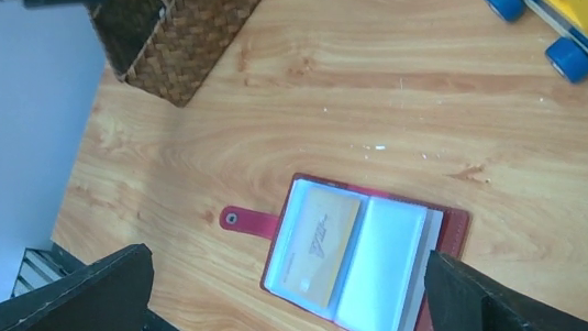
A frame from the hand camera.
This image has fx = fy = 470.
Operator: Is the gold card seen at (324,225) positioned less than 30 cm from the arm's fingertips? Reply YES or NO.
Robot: YES
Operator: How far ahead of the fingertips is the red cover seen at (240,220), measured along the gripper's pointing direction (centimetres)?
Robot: 16.2 cm
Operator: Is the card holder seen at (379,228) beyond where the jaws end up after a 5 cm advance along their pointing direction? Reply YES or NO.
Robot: YES
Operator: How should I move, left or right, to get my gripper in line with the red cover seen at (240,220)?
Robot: left
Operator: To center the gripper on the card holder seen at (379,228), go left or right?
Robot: right
